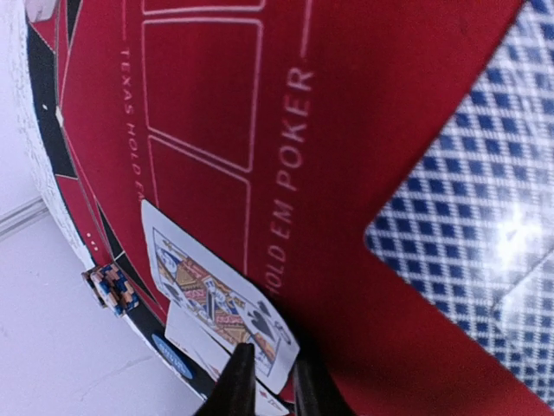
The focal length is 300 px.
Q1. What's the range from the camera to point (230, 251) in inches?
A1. It's about 4 in away.

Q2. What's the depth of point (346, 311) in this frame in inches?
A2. Around 3 in.

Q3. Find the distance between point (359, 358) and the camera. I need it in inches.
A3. I'd estimate 3 in.

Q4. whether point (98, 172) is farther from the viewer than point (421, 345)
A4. yes

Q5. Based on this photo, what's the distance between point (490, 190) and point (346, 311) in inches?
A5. About 2 in.

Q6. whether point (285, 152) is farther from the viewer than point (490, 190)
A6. yes

